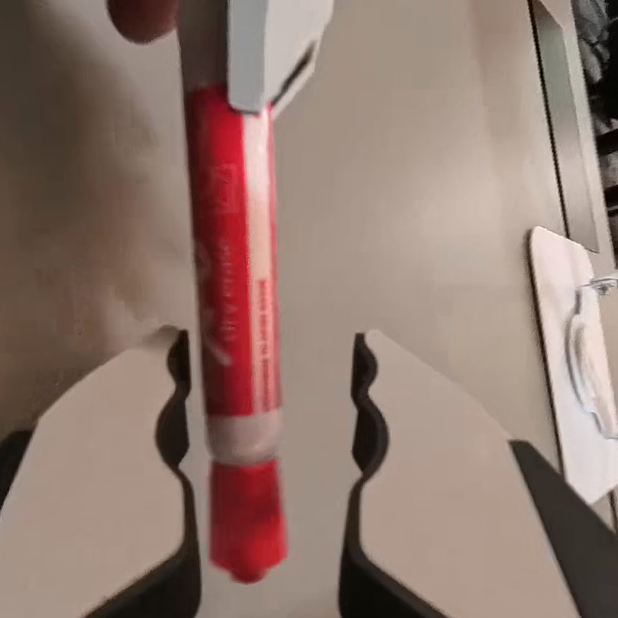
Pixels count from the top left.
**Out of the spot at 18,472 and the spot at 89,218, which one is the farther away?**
The spot at 89,218

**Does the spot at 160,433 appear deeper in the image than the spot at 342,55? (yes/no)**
No

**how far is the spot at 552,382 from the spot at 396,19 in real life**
10.7 in

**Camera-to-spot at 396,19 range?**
13.7 in

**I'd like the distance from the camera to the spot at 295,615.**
7.4 in

